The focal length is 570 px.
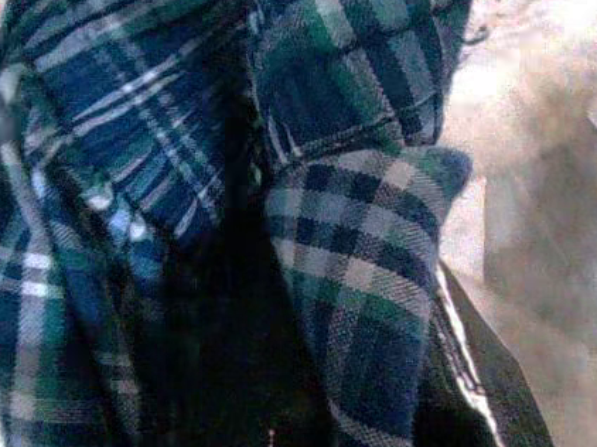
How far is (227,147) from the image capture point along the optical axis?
8.3cm

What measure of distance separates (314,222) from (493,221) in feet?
2.794

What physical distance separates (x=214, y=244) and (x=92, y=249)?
1.7 centimetres

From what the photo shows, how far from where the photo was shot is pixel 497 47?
96.2cm

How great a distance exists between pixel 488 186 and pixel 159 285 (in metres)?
0.861

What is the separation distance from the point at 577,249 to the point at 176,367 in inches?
35.54

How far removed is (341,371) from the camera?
0.057 meters

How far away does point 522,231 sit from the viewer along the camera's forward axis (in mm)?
865

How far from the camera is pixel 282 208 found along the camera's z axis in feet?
0.221

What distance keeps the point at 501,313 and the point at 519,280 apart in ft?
0.193

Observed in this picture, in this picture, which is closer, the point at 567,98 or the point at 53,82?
the point at 53,82

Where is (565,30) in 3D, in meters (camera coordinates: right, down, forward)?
(0.457, -0.331, 0.989)

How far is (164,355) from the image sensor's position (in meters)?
0.077

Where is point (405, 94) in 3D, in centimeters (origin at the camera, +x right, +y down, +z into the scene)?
(1.3, -1.5, 6.7)

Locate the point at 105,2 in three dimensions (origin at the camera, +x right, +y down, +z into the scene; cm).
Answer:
(-2.6, -3.0, 7.8)

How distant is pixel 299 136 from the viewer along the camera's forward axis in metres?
0.070

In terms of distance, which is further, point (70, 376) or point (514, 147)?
point (514, 147)

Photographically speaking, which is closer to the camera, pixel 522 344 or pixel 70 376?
pixel 70 376

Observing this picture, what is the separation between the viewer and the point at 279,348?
0.203ft

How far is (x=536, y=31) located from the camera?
38.62 inches

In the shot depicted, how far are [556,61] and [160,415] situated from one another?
1.042m
